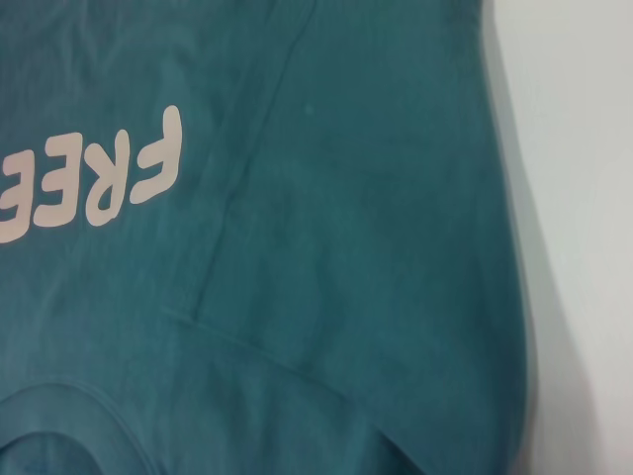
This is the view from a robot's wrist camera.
1. Distance of the surface at column 443, row 109 relative to the surface at column 111, row 343, in cm? Answer in a sentence.
The distance is about 18.3 cm.
2. How far is the surface at column 443, row 109 from me, looking through this camera, in cm? Tell me briefly.
Maybe 21.3 cm.
3. Depth to the surface at column 611, row 369, please. Measure in cm. Tell me briefly.
About 17.5 cm from the camera.
4. How far into the scene is the surface at column 111, row 415, counting from the camera, in cm? Tell me briefly.
Approximately 27.3 cm.
5. Give me the depth of the surface at column 35, row 234. Measure in cm. Answer in a sentence.
The camera is 32.5 cm from the surface at column 35, row 234.
6. please estimate depth for the surface at column 135, row 456
Measure in cm. Tell me briefly.
Depth: 26.0 cm.
